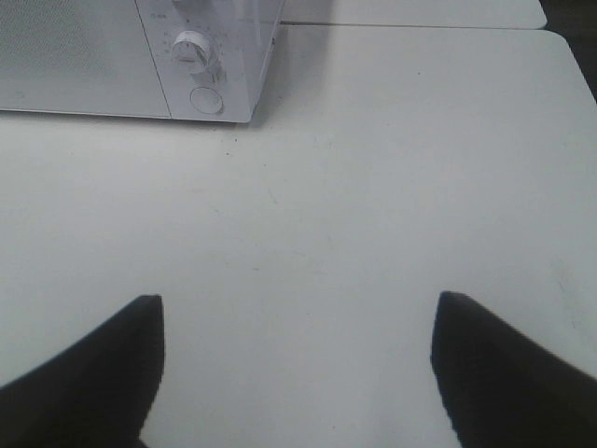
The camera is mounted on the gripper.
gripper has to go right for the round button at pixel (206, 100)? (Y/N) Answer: N.
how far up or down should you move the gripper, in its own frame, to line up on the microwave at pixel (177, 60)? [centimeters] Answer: 4.2 cm up.
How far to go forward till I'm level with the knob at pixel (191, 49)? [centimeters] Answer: 36.6 cm.
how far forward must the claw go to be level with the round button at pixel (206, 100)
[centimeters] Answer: 41.7 cm.
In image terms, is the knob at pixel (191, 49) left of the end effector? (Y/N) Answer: Y.
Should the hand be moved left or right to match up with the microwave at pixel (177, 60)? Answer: Left.
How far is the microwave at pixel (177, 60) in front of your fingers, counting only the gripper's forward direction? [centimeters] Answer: 37.5 cm.
